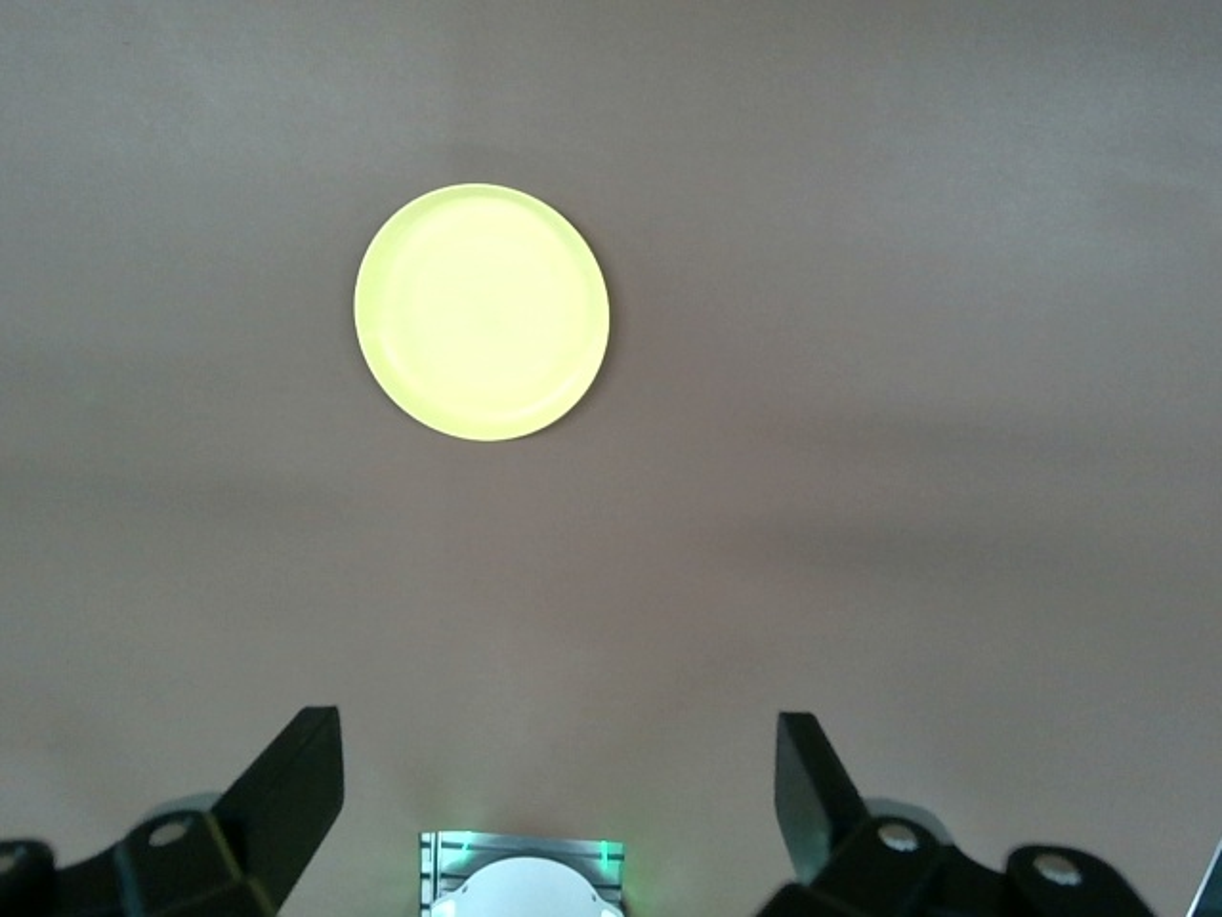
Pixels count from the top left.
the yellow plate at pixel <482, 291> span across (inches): 7.2
